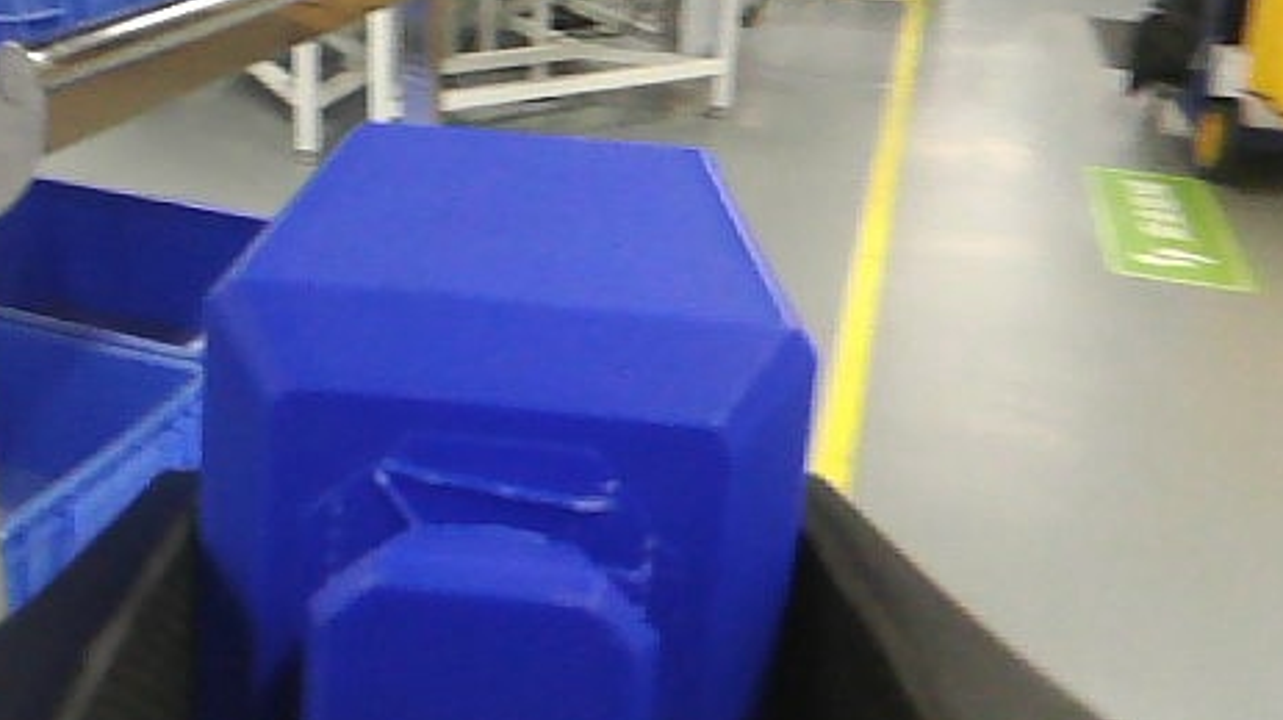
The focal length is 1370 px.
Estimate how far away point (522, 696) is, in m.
0.095
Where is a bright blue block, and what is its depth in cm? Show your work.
Location: (511, 369)
Edges: (208, 476), (796, 528)
Apparent size = sqrt((796 - 208)**2 + (528 - 476)**2) = 590 px
Real size ~ 4.5 cm
Distance from the camera = focal length * real size / apparent size = 1370 * 4.5 / 590 = 10.4 cm
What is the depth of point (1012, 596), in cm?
190.3
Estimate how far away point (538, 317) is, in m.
0.106
